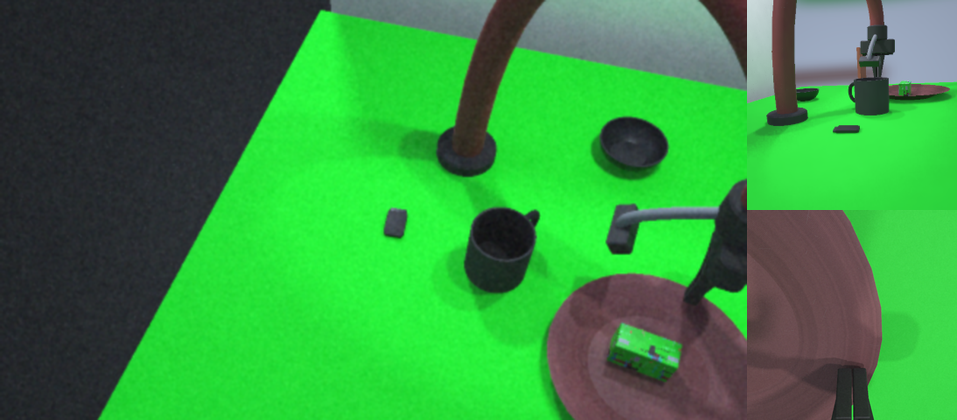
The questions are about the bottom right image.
**The plate at x=781, y=308 is how far from the camera?
1) 0.12 meters
2) 0.03 meters
3) 0.02 meters
4) 0.06 meters**
1)

**Compared with point x=889, y=375, is point x=811, y=286 farther from the camera?
1) No
2) Yes**
1)

**Looking at this photo, what's the depth of point x=860, y=320?
1) 0.18 meters
2) 0.06 meters
3) 0.11 meters
4) 0.04 meters**
3)

**Depth check: is point x=881, y=372 in front of point x=925, y=268 from the camera's point of view?
1) Yes
2) No**
2)

**In this image, which is closer: point x=956, y=392 or point x=870, y=247?
1) point x=870, y=247
2) point x=956, y=392**
1)

**Not the pixel distance, the real one: how far is the plate at x=781, y=308 from point x=889, y=375?
1) 0.05 meters
2) 0.03 meters
3) 0.11 meters
4) 0.01 meters**
3)

